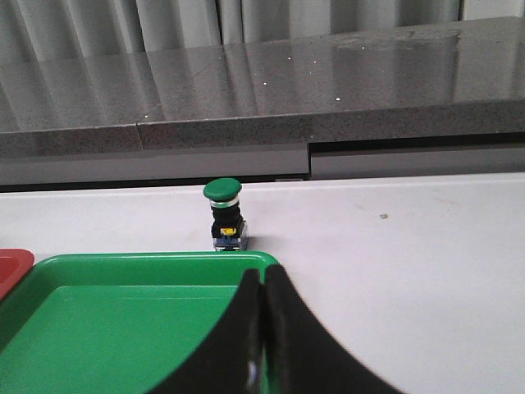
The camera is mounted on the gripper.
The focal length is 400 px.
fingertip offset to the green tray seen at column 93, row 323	left: 15 centimeters, down: 17 centimeters and forward: 20 centimeters
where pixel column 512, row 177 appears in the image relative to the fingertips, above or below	above
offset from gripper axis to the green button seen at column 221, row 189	left: 4 centimeters and down: 7 centimeters
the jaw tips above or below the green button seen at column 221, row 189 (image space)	below
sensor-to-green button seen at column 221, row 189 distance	40 centimeters
